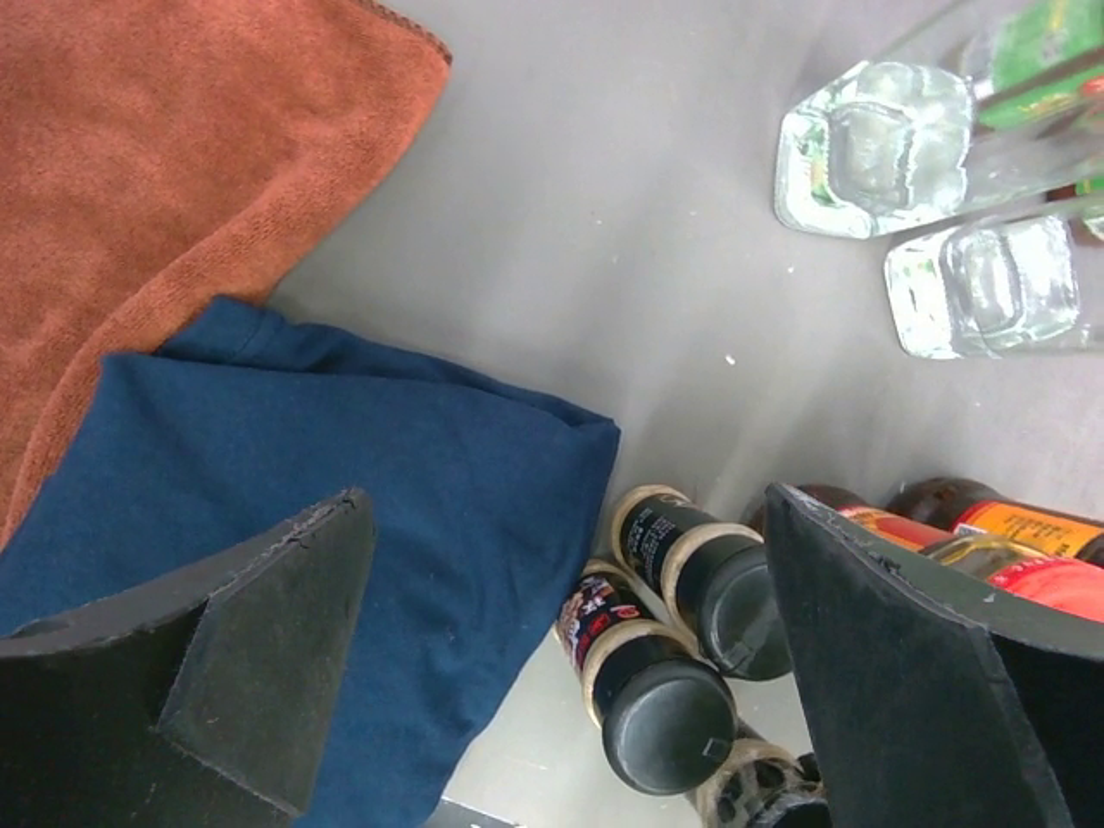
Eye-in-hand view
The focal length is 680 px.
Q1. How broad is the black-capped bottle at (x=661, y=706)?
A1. 37 millimeters.

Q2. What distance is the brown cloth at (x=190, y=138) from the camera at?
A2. 237 millimeters.

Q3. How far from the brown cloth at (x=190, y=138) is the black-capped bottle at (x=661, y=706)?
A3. 246 millimeters.

